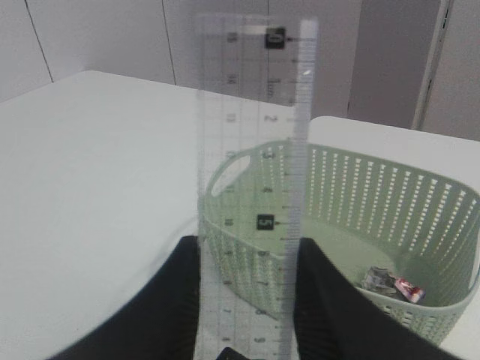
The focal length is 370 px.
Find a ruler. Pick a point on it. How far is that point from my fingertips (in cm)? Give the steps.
Where the fingertips would meet: pixel (247, 265), depth ~ 12.0 cm
Ruler: pixel (257, 61), depth ~ 9.8 cm
Ahead = object depth - fingertip depth = 9.8 - 12.0 = -2.2 cm
Right of the fingertips ~ 0.2 cm
Down from the fingertips ~ -6.0 cm
Total distance = sqrt(ahead**2 + right**2 + down**2) = sqrt((-2.2)**2 + 0.2**2 + (-6.0)**2) = 6.4 cm
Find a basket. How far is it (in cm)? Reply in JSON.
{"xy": [376, 211], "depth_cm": 37.5}
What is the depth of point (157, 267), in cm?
37.9
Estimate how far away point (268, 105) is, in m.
0.101
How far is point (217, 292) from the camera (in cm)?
11.8
